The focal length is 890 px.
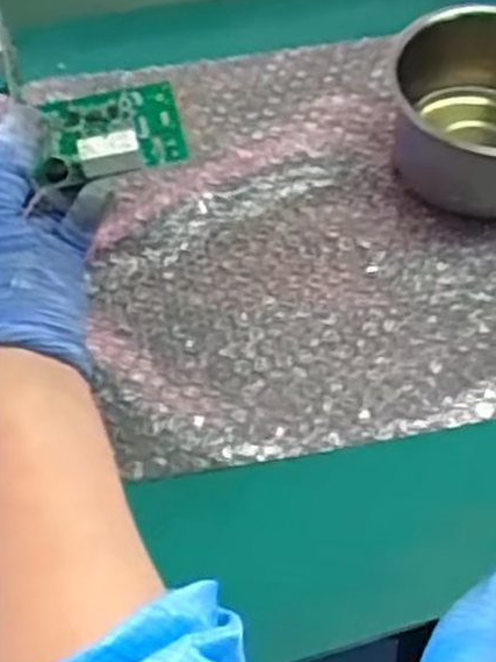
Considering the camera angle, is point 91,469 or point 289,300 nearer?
point 91,469

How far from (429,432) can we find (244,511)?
0.105m

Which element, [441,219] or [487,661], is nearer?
[487,661]

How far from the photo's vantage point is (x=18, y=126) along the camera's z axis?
0.423 metres

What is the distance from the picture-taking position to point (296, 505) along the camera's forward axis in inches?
17.21

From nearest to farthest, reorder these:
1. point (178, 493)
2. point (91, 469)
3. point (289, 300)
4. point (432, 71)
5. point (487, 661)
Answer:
point (487, 661), point (91, 469), point (178, 493), point (289, 300), point (432, 71)

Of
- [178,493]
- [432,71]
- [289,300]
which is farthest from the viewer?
[432,71]

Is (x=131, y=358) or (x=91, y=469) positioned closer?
(x=91, y=469)

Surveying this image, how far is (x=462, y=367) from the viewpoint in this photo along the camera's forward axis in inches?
18.85

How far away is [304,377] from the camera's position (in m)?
0.476

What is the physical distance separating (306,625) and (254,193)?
0.853ft

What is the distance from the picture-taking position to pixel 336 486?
442mm

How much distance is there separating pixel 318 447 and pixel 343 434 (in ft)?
0.049

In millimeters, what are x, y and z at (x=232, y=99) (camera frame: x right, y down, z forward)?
(-10, -155, 597)

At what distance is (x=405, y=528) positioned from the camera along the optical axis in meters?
0.431

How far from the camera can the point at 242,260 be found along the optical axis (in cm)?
52.1

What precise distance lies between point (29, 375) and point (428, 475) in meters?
0.200

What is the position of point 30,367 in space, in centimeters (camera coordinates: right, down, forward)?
(-9.5, 1.6, 40.0)

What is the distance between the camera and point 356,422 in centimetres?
46.2

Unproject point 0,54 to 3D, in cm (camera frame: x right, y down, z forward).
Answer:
(-12.9, -14.5, 47.5)

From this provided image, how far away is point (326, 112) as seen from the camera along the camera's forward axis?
0.588 m

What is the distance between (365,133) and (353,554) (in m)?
0.283

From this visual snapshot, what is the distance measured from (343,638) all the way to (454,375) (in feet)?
0.502
